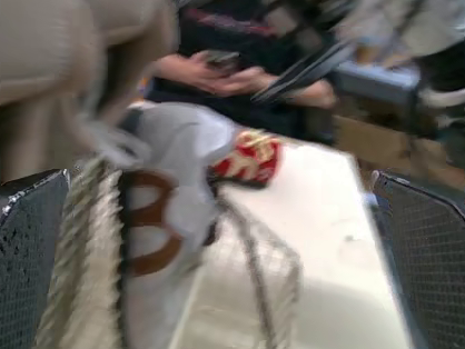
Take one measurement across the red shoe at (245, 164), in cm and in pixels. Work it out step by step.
Actual size ≈ 7.9 cm
Opposite edges: (240, 184), (255, 130)
Size in the image = √((255 - 240)² + (184 - 130)²) = 56 px
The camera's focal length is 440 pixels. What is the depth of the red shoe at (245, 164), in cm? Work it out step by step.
Depth = focal length × actual size / size in the image = 440 × 7.9 / 56 = 62.1 cm
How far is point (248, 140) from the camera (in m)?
0.619
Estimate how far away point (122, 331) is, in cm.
27.2
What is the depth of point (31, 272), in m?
0.080
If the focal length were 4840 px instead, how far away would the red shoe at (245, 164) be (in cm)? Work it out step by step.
Depth = focal length × actual size / size in the image = 4840 × 7.9 / 56 = 682.8 cm
